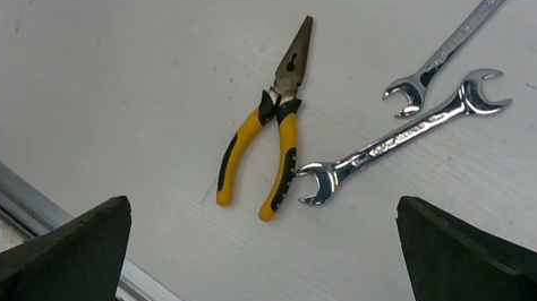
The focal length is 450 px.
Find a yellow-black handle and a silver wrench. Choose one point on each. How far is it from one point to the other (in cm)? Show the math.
Yellow-black handle: pixel (288, 109), depth ≈ 34.2 cm
Silver wrench: pixel (414, 86), depth ≈ 33.0 cm
Difference across the image ≈ 9.4 cm
Depth difference = 34.2 − 33.0 = 1.2 cm
Distance = √(difference across the image² + depth difference²) = √(9.4² + 1.2²) = 9.5 cm
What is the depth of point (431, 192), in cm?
31.8
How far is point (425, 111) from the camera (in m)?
0.33
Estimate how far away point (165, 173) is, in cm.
37.2
